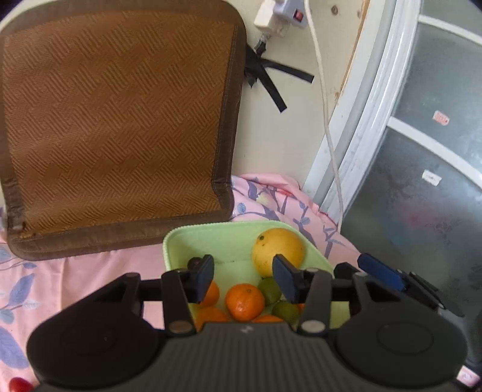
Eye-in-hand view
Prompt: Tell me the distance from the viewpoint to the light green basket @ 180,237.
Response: approximately 233 millimeters

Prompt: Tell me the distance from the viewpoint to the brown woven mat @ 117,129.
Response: approximately 246 millimeters

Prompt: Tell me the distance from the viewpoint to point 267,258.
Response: approximately 243 millimeters

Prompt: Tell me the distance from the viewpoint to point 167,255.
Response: approximately 199 millimeters

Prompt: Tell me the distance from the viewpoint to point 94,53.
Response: approximately 173 millimeters

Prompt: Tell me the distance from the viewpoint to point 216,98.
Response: approximately 295 millimeters

